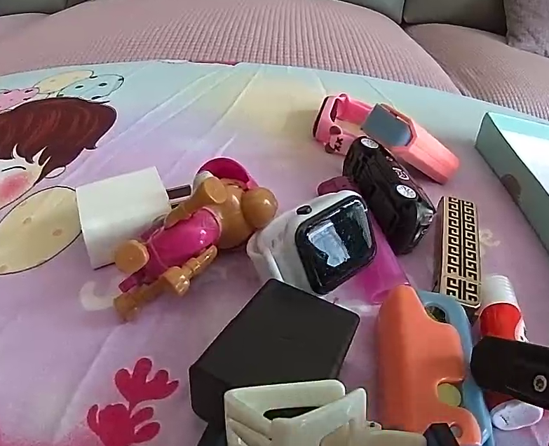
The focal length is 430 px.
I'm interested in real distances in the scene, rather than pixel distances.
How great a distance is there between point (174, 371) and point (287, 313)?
4.7 cm

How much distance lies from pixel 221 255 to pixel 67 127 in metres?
0.18

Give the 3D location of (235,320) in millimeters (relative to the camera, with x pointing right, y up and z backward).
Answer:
(-13, -32, -140)

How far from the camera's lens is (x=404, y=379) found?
13.3 cm

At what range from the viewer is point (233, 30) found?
1.671 ft

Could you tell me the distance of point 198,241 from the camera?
0.16 metres

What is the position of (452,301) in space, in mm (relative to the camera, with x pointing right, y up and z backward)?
(73, -30, -163)

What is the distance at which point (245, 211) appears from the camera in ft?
0.60

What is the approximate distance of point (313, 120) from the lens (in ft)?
1.01

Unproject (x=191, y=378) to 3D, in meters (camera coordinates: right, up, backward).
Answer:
(-0.026, -0.047, -0.125)

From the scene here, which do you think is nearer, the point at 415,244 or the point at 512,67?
the point at 415,244

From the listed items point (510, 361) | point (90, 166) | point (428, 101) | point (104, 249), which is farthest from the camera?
point (428, 101)

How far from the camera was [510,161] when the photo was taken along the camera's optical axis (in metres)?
0.25

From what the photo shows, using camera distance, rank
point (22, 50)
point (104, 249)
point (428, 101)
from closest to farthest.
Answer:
point (104, 249) < point (428, 101) < point (22, 50)

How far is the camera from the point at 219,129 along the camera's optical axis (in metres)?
0.28

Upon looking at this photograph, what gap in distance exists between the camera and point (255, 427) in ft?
0.30

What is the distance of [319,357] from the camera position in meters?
0.13

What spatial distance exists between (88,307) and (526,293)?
0.21 m

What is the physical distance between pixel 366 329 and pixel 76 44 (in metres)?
0.52

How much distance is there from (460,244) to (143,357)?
154 mm

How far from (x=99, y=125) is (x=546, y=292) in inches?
11.89

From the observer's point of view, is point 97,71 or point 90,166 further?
point 97,71
